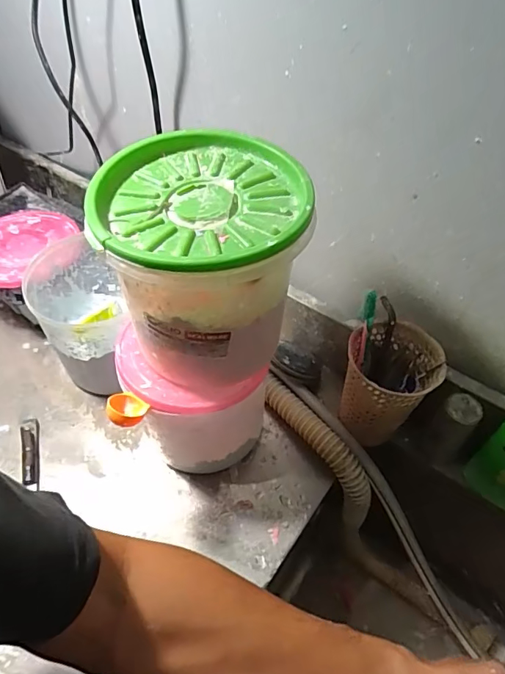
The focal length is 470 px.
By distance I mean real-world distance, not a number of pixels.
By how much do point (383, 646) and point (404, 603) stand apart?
44.7cm

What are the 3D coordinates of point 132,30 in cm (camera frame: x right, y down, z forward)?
(-15.0, -38.3, 59.2)

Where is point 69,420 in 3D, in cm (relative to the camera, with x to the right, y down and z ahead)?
(-23.6, 10.7, 60.9)

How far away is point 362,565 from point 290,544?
0.954 feet

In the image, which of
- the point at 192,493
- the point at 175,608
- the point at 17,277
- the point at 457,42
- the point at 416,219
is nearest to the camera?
the point at 175,608

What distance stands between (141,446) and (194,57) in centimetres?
45.0

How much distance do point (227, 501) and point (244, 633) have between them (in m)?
0.229

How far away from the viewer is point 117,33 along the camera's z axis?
62.2cm

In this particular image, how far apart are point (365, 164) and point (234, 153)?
0.137 meters

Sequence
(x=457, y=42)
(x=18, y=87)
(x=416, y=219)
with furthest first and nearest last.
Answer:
(x=18, y=87), (x=416, y=219), (x=457, y=42)

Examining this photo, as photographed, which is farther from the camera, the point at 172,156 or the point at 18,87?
the point at 18,87

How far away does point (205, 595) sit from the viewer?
1.083ft

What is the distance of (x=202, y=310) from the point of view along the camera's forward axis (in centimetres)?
37.1

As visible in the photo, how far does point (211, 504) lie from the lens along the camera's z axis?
551mm

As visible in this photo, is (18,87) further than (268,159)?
Yes

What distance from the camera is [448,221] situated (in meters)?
0.457

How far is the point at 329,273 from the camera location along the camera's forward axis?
22.93 inches

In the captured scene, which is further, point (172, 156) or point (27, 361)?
point (27, 361)

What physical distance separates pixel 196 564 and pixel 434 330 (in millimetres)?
369

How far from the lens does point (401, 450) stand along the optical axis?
60.0cm

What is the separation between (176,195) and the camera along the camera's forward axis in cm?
38.0

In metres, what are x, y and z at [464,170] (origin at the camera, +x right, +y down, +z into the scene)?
(0.186, -0.146, 0.415)

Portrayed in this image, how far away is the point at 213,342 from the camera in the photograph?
1.286 ft
